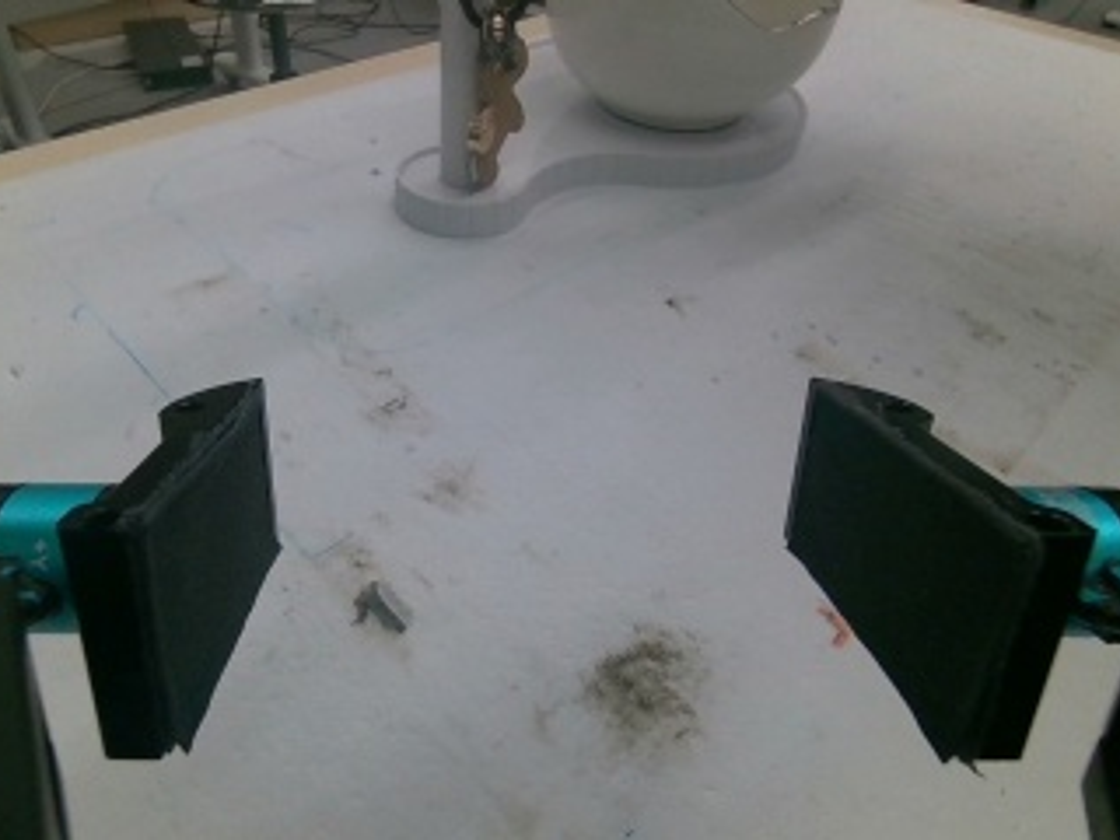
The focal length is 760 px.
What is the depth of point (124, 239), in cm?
30.8
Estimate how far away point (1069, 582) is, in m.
0.069
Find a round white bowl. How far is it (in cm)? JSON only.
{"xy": [680, 61], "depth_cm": 32.7}
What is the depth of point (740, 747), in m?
0.169
